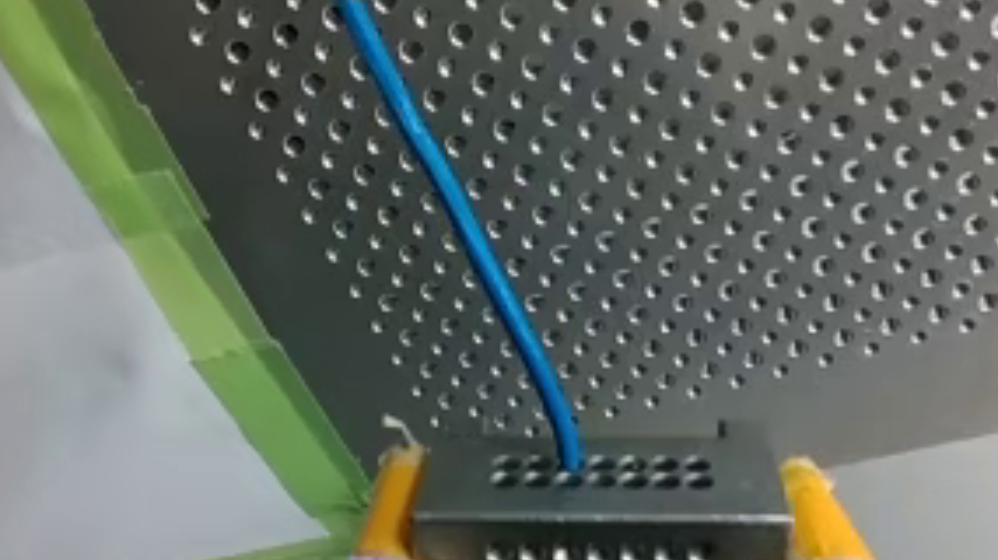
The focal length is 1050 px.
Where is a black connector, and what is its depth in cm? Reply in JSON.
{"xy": [590, 505], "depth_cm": 11.3}
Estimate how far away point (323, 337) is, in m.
0.469
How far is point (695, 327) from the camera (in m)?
0.457
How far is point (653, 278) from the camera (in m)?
0.441
